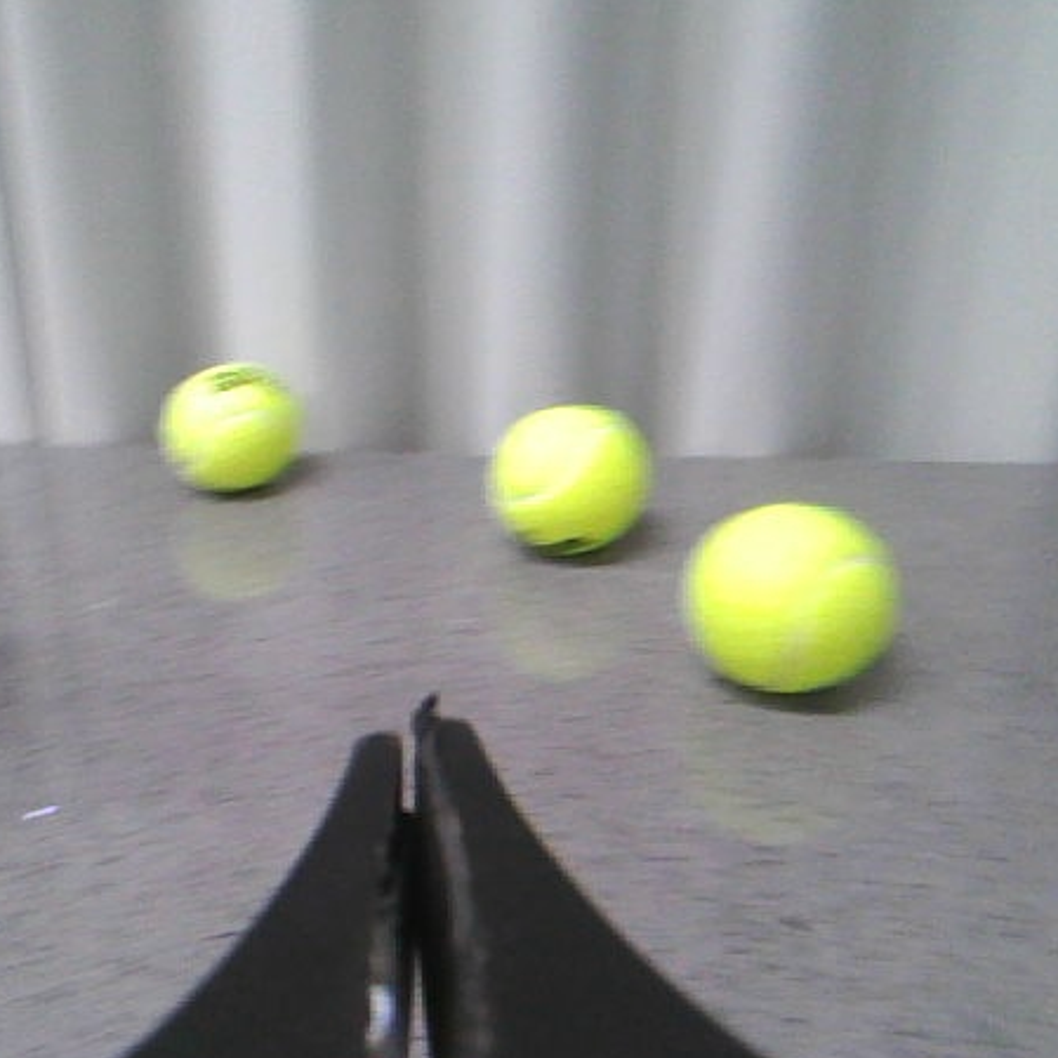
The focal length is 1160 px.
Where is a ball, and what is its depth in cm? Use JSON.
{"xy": [792, 594], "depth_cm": 38.6}
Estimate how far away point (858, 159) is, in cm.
58.4
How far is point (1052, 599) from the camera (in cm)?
47.7
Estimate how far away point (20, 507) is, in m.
0.62
